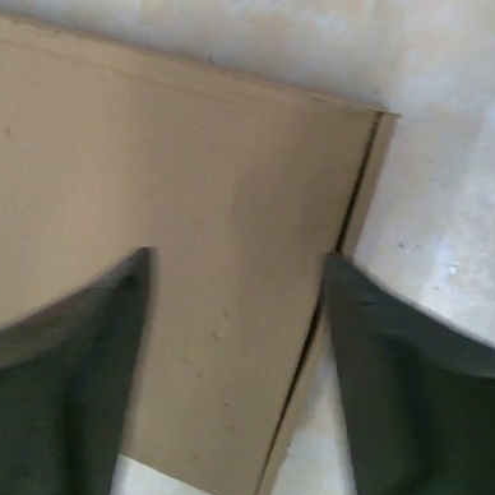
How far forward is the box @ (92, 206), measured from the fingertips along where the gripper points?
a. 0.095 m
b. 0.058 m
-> b
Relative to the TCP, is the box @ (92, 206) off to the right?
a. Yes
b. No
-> b
